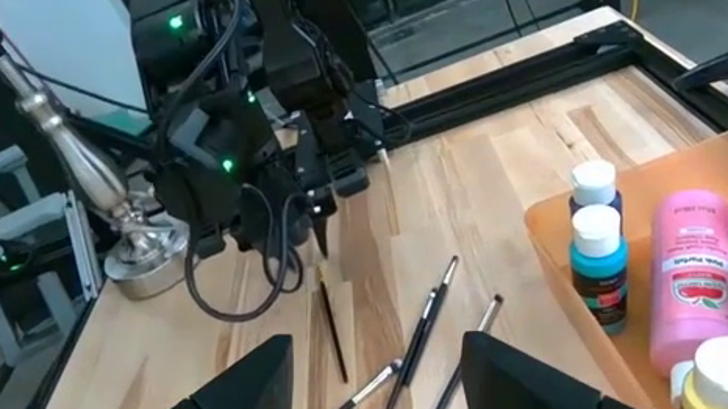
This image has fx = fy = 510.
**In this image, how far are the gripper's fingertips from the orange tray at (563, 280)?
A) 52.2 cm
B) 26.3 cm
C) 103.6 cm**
B

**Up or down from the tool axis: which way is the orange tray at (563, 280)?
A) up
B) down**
B

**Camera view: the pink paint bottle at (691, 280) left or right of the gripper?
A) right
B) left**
A

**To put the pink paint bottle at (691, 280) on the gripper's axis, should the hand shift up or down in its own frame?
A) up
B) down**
B

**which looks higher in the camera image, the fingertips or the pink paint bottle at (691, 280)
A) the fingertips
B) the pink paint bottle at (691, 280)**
B

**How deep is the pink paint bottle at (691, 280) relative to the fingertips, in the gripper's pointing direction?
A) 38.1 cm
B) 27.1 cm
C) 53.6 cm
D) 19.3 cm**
D

